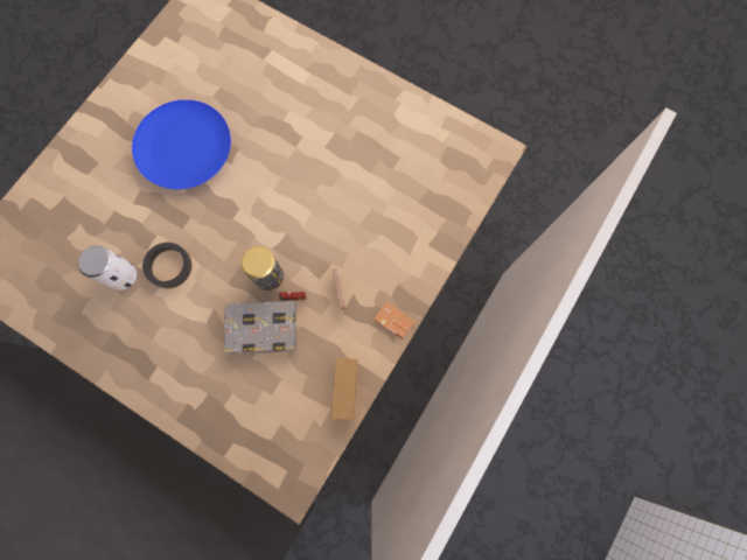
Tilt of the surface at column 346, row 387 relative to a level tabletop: 0°
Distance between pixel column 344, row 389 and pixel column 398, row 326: 6.9 in
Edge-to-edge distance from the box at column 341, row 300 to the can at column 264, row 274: 4.2 in
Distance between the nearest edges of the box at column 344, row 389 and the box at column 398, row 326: 3.6 in
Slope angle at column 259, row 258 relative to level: 0°
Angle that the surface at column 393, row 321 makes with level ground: 0°
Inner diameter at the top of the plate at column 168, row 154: 8.8 in
